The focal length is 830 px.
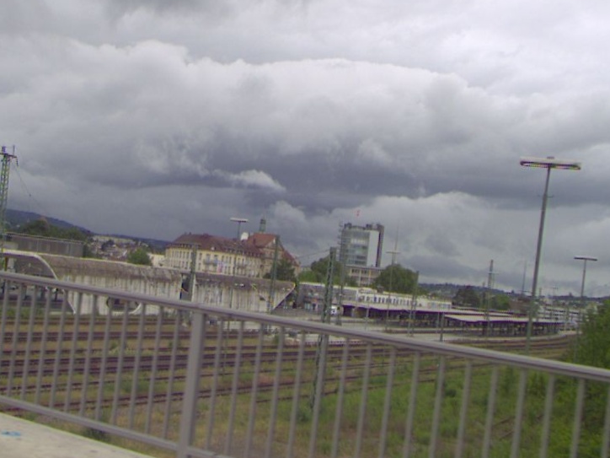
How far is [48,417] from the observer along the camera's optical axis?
144 ft

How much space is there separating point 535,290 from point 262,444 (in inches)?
938

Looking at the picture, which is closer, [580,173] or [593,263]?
[580,173]

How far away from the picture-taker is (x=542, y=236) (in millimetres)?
24489

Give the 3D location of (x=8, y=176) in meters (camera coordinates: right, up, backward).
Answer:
(-25.77, 4.39, -69.79)

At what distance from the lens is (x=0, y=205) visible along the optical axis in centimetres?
6948

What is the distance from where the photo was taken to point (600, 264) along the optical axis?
210ft

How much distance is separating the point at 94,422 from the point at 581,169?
82.9ft

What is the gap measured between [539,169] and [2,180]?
183 ft

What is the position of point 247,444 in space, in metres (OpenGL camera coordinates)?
(-3.21, -11.14, -44.21)

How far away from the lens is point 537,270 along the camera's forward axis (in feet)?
80.3

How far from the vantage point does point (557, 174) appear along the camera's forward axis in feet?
81.1

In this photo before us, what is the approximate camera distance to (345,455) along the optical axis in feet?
149

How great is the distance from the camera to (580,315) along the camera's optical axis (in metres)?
63.9

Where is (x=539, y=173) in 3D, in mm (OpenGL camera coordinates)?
(6537, 1495, -24841)

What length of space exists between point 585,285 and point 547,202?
1658 inches

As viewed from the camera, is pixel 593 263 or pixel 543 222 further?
pixel 593 263

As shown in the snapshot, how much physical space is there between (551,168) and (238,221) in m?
44.1

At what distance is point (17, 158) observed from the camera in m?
70.7

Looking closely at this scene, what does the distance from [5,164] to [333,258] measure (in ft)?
102
